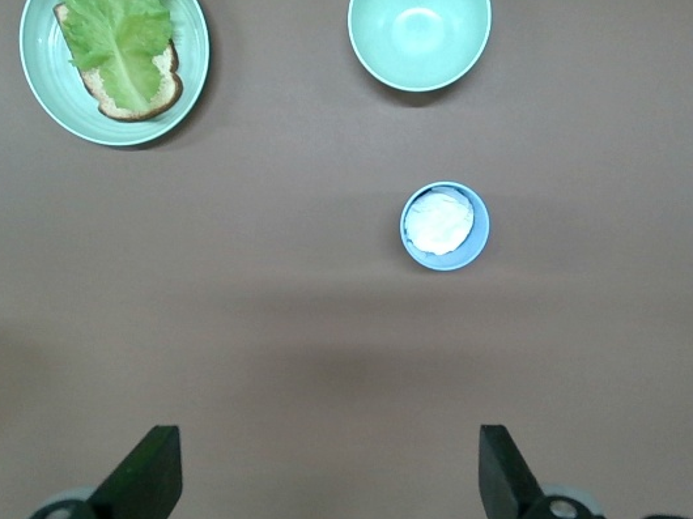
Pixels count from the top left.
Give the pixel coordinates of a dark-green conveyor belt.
No dark-green conveyor belt in this image.
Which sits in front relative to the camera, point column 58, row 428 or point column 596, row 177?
point column 596, row 177
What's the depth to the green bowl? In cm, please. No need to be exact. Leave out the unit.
51
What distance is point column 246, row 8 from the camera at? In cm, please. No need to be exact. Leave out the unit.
53
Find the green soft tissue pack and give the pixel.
Not visible.
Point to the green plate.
column 38, row 71
